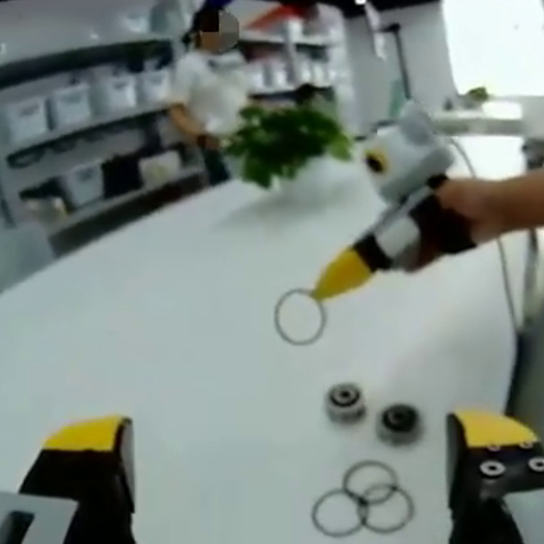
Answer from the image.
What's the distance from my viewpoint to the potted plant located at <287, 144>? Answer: It's roughly 35.3 inches from the lens.
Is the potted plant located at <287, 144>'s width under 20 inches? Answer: Yes.
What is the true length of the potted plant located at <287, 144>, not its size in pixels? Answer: Estimated 13.7 inches.
